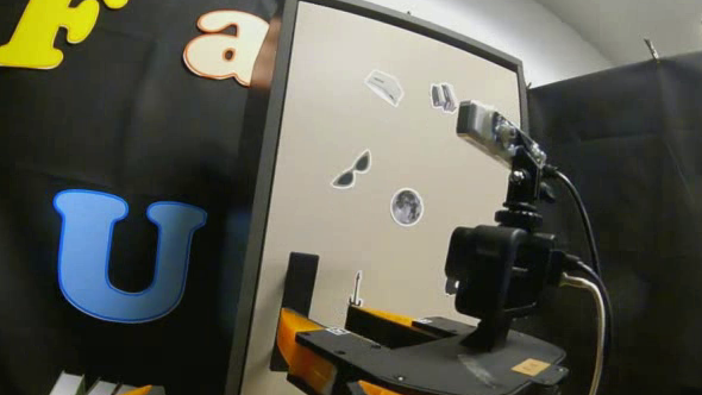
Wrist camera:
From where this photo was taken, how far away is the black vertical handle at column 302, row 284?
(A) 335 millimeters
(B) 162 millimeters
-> (A)
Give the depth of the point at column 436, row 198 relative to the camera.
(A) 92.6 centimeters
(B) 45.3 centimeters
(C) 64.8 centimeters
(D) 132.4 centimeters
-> (B)
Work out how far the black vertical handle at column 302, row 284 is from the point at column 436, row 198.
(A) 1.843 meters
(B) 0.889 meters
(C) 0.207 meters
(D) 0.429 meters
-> (C)
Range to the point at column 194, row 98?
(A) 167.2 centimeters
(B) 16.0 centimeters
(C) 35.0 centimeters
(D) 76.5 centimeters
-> (D)
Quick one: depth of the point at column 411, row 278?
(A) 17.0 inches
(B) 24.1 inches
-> (A)
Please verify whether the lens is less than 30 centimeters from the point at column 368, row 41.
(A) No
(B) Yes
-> (A)
